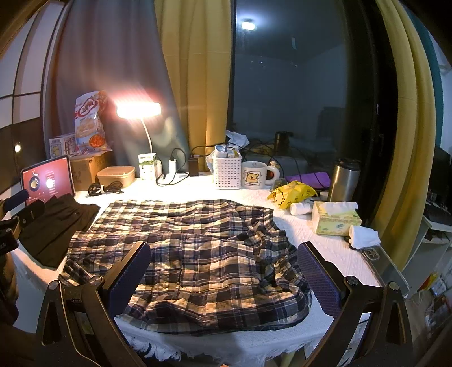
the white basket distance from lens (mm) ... 587
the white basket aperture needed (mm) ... 95
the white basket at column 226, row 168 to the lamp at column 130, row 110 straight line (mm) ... 392
